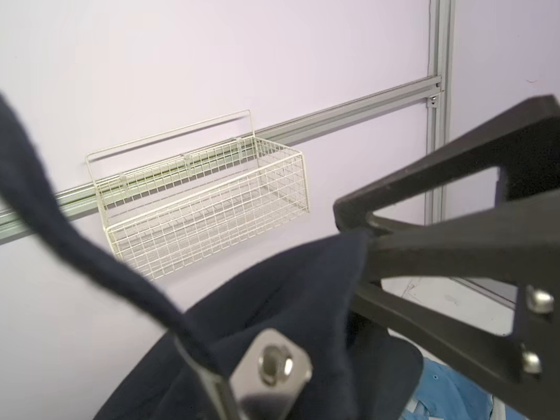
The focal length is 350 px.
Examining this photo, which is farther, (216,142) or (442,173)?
(216,142)

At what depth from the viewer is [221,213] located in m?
0.610

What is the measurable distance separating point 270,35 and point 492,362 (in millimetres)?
549

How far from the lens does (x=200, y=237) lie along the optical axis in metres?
0.606

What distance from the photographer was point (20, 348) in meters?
0.496

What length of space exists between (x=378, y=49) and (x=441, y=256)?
66.8 cm

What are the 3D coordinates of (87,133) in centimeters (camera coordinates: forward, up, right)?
(46.5, 10.0, -27.0)

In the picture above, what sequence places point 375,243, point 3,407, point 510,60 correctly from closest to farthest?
1. point 375,243
2. point 3,407
3. point 510,60

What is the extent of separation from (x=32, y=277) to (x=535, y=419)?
0.578m

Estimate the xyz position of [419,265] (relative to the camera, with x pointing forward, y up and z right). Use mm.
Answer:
(109, -15, 40)

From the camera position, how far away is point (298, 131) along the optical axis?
0.637 m

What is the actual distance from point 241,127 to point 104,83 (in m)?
0.217

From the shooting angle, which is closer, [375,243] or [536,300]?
[536,300]

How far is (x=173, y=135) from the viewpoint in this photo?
528mm

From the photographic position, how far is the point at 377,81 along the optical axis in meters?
0.712

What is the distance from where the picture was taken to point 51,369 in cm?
52.9

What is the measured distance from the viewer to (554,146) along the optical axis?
0.421 ft

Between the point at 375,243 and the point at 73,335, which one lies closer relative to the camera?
the point at 375,243

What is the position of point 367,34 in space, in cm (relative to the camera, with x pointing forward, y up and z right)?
(66.7, 29.3, 14.9)

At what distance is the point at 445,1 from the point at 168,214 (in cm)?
63.4

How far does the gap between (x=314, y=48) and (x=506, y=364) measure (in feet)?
1.915

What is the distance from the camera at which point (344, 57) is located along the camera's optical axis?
656 mm

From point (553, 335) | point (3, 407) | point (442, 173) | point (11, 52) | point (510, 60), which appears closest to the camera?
point (553, 335)
